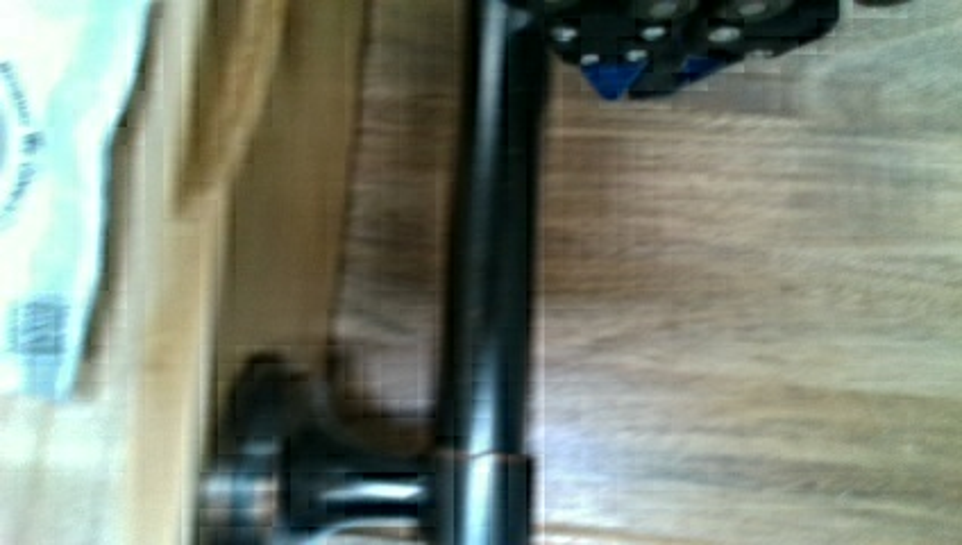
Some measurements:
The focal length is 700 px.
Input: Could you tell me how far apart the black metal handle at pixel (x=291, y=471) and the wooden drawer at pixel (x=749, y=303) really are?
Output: My estimate is 14.8 centimetres.
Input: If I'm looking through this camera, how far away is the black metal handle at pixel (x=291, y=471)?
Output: I'd say 13.4 centimetres.
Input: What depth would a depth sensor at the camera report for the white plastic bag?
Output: Somewhere near 19.3 centimetres.
